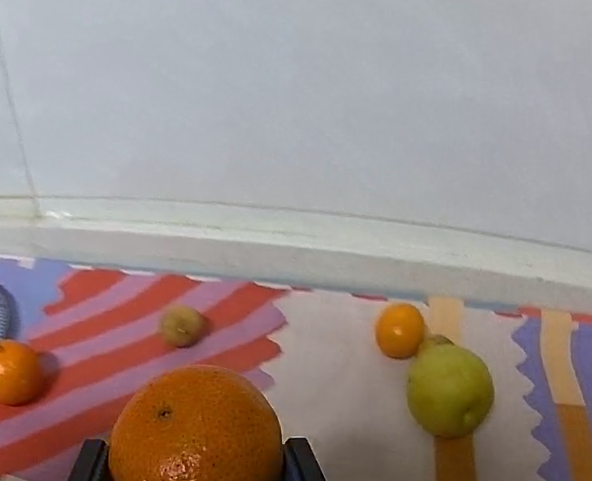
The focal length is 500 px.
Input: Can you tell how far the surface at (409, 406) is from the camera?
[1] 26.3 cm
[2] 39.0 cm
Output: [1] 26.3 cm
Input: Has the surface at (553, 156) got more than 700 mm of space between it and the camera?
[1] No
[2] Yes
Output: [1] No
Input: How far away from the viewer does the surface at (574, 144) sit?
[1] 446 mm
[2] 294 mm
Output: [2] 294 mm
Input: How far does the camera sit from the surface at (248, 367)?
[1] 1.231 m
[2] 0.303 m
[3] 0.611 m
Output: [2] 0.303 m
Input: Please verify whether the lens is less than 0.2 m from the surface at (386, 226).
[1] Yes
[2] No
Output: [2] No
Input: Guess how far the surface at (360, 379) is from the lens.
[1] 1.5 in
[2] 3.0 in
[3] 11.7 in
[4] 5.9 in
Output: [3] 11.7 in
